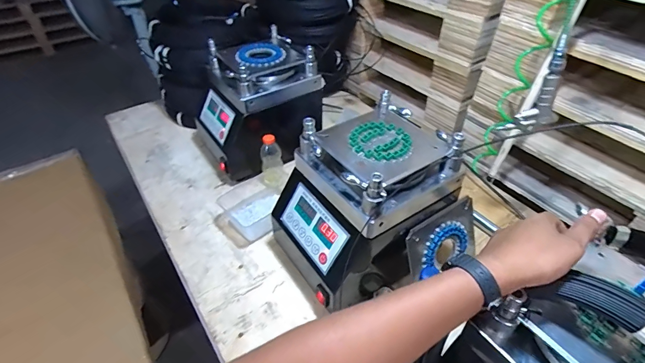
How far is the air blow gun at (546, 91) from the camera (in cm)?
60.2
